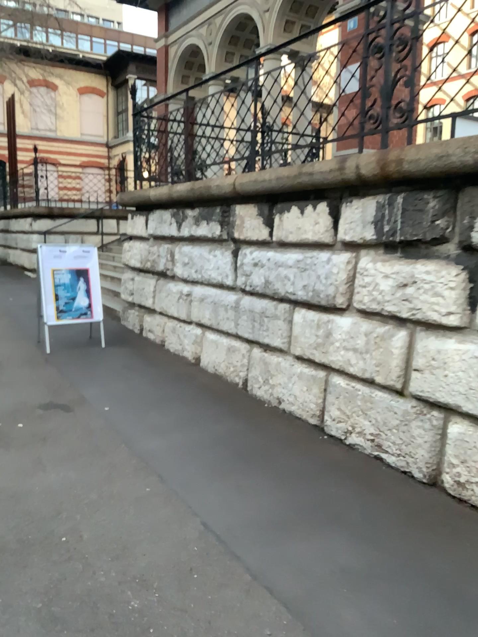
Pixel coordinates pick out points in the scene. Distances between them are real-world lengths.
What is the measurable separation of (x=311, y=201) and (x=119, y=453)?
90.4 inches

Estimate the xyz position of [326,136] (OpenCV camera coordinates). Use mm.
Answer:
(641, -1270, 3859)

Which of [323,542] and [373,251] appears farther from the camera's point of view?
[373,251]

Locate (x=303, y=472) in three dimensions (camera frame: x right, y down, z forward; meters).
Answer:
(0.40, 0.98, 3.22)

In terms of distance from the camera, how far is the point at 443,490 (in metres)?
3.00

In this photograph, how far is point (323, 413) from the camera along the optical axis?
154 inches

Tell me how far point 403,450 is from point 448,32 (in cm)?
247

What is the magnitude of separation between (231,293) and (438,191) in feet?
7.28

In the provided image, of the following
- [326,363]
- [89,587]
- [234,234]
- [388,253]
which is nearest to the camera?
[89,587]

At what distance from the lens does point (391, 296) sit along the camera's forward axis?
335 cm

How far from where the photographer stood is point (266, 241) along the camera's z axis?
4512 mm

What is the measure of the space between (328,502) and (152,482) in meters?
1.00

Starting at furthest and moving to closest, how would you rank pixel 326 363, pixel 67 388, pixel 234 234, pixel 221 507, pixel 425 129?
1. pixel 234 234
2. pixel 67 388
3. pixel 326 363
4. pixel 425 129
5. pixel 221 507

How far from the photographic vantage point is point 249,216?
4754 millimetres

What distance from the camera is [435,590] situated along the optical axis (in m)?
2.21

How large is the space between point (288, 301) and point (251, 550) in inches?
85.5

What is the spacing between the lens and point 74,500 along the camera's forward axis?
2.82 m

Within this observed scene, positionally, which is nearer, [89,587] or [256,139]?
[89,587]

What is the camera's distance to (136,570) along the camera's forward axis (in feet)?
7.54

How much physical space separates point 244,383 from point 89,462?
1.80m

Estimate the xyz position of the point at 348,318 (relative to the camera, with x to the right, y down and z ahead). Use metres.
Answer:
(0.77, 0.05, 3.67)

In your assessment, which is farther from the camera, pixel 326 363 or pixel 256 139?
pixel 256 139

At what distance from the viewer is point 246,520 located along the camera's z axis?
106 inches
